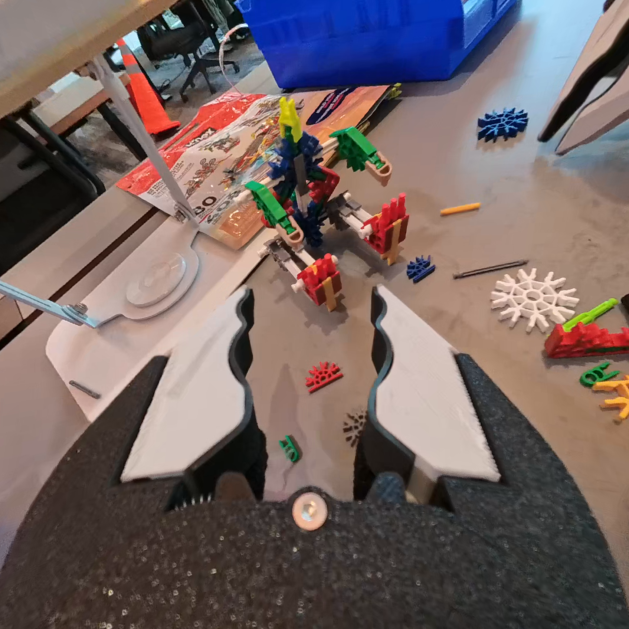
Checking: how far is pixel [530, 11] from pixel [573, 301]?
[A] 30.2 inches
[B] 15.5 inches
[B]
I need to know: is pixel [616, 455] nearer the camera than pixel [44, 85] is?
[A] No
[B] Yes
[B]
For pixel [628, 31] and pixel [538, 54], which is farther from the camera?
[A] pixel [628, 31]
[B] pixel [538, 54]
[B]
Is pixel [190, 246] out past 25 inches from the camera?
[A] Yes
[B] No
[B]
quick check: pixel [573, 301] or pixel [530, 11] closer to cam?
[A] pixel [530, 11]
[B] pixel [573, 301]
[B]
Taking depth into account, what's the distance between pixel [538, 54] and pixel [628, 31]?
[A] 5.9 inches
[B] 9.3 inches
[A]
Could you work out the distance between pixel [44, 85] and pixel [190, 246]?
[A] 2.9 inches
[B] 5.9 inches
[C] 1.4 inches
[B]
